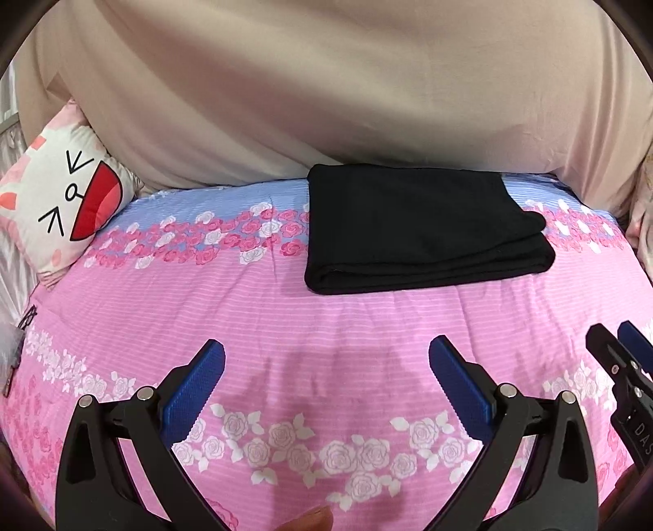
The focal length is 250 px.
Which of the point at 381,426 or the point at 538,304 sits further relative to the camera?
the point at 538,304

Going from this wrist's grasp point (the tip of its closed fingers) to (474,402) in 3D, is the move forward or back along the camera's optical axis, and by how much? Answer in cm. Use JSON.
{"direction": "back", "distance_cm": 6.5}

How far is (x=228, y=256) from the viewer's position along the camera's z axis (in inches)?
12.08

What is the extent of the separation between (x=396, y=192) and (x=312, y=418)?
10.16 inches

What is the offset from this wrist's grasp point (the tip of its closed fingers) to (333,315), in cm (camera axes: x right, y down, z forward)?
(0.7, 1.1, 10.0)

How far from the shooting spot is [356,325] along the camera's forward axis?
0.722 feet

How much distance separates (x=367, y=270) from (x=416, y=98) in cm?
22.4

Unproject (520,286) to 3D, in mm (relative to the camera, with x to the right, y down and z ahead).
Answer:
(222, 23, 223)

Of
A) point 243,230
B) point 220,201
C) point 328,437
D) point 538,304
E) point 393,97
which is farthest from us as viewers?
point 220,201

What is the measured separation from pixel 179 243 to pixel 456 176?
42.7cm

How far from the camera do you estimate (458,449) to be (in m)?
0.127

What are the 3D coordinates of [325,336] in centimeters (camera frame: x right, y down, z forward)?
(0.0, 6.2, 21.5)

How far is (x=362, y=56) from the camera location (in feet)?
0.691

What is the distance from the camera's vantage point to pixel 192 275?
0.943 ft

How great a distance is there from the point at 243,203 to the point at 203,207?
3.32 inches

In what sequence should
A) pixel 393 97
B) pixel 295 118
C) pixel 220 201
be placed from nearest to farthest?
pixel 393 97, pixel 295 118, pixel 220 201

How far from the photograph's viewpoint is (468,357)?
18.1cm

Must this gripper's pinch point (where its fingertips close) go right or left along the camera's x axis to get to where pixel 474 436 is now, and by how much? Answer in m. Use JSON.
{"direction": "right", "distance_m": 0.052}

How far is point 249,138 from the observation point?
0.353 m

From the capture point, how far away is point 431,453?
0.429 feet

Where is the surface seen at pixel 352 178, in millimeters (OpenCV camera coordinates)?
(37, -117, 321)

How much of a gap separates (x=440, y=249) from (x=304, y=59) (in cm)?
26.1

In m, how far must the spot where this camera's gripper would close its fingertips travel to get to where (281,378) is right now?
0.089

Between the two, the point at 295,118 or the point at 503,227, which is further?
the point at 295,118

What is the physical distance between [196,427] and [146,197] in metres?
0.555

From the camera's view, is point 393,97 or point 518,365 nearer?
point 518,365

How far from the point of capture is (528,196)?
1.112 feet
